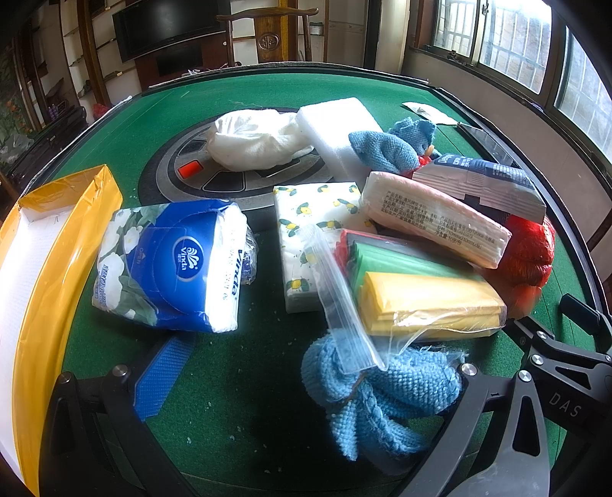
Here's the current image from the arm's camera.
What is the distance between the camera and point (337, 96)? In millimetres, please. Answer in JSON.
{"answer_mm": 312}
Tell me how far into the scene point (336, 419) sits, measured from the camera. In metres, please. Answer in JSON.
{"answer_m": 0.061}
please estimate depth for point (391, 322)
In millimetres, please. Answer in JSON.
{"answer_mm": 65}
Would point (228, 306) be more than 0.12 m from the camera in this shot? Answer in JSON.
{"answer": false}
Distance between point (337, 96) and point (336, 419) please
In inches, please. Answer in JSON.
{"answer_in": 15.6}
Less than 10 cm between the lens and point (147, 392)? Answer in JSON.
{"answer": true}
